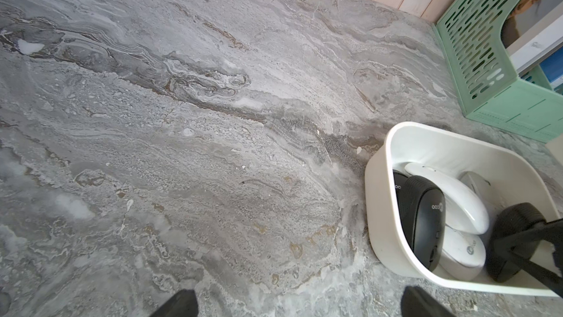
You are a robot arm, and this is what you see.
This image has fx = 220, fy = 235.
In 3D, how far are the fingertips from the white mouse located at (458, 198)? 23.3 centimetres.
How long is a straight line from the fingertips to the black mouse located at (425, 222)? 16.7 centimetres.
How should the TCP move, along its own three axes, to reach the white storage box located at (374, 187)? Right: 8.2 centimetres, down: 3.5 centimetres and forward: 14.4 centimetres.
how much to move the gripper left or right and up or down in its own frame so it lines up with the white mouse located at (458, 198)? Right: 17.8 centimetres and down: 4.7 centimetres.
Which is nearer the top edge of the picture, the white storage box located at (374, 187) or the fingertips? The white storage box located at (374, 187).
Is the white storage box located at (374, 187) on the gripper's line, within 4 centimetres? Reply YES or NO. NO.
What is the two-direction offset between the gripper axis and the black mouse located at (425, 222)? Right: 12.1 centimetres and down: 4.8 centimetres.
